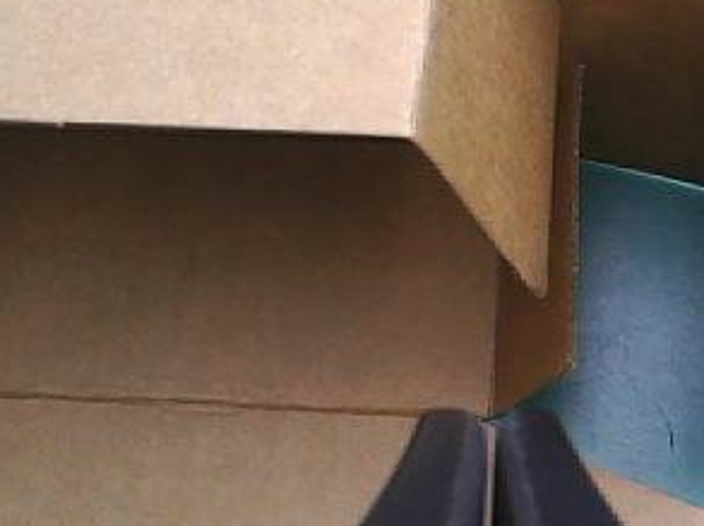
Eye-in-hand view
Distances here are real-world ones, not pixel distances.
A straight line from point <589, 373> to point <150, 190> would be 17.1 cm long.
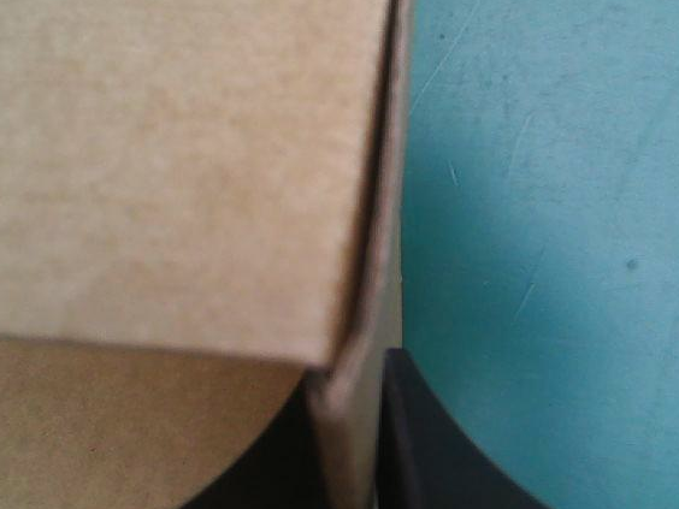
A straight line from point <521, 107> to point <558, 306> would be 8.0 cm long.
